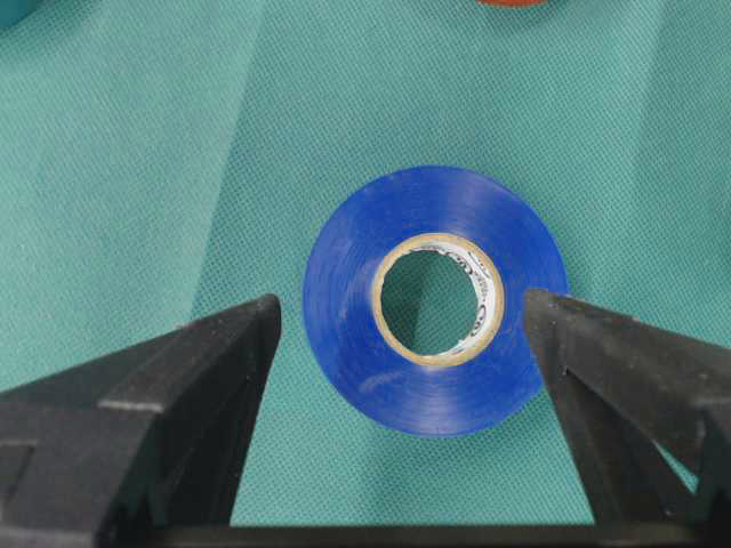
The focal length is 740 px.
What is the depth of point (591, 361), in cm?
11.9
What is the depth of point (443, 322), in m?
0.22
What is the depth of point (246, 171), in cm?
22.0
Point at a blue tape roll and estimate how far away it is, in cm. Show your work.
Location: (446, 210)
Opposite edges: (395, 428), (467, 171)
Span in pixels = sqrt((467 - 395)^2 + (428 - 171)^2) = 267 px
Physical span: about 7.4 cm
Depth = focal length * physical span / span in pixels = 740 * 7.4 / 267 = 20.5 cm
